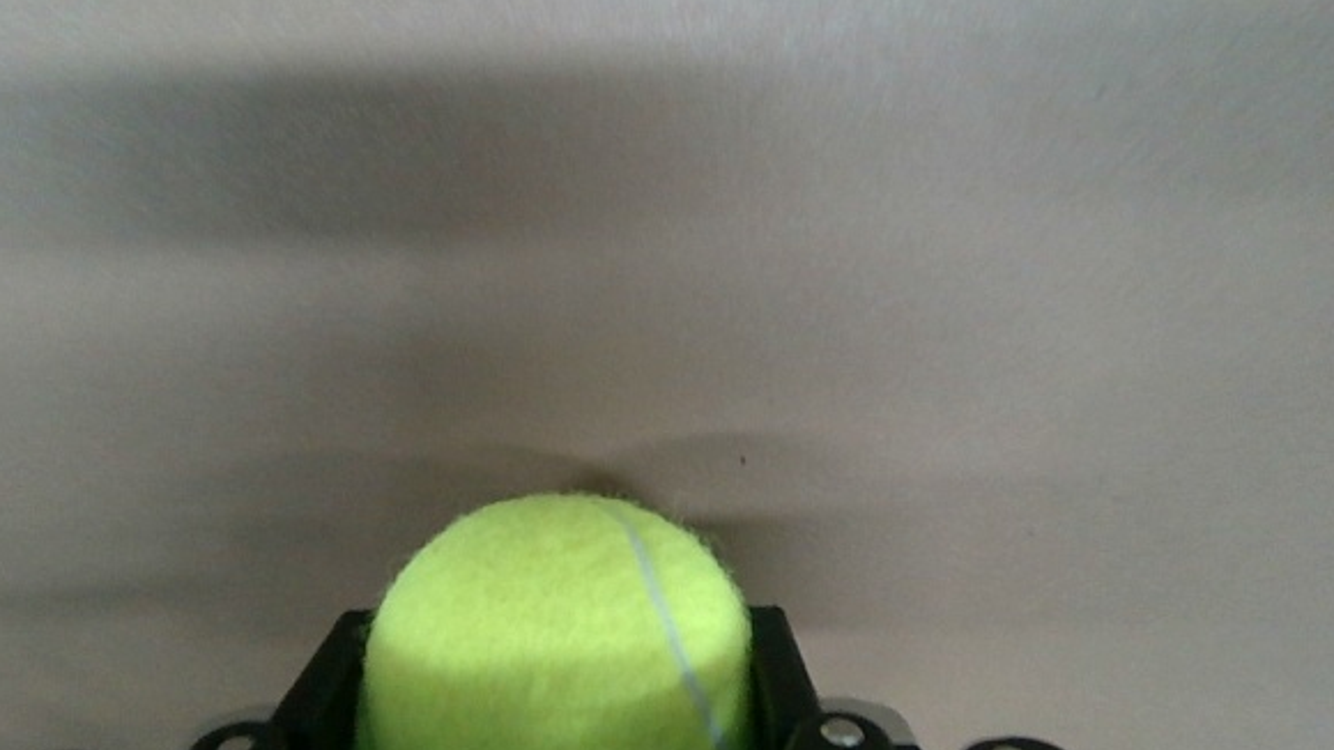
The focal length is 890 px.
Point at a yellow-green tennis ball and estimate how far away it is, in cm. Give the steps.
Pixel: (557, 695)
Edges: (364, 684), (746, 684)
Span in the image = 746 - 364 = 382 px
True span ≈ 5.7 cm
Distance from the camera = focal length * true span / span in the image = 890 * 5.7 / 382 = 13.3 cm
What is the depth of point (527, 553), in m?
0.138
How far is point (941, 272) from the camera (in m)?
0.160
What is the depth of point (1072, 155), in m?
0.153
